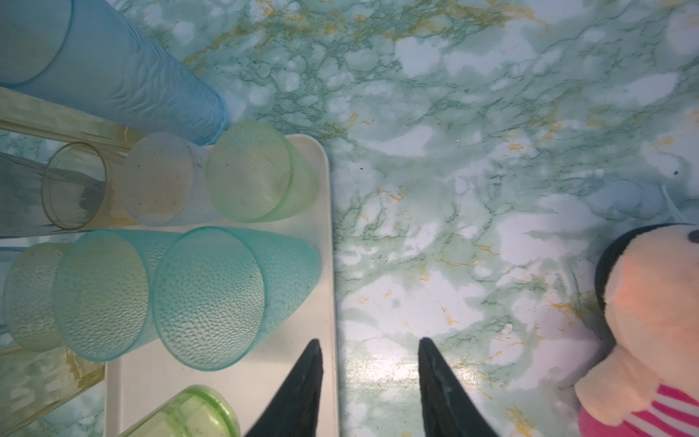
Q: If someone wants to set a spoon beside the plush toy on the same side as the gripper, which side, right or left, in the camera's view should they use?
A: left
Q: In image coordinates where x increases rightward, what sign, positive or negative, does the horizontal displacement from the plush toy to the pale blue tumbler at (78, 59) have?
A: negative
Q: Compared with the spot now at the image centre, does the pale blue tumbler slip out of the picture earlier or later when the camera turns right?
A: earlier
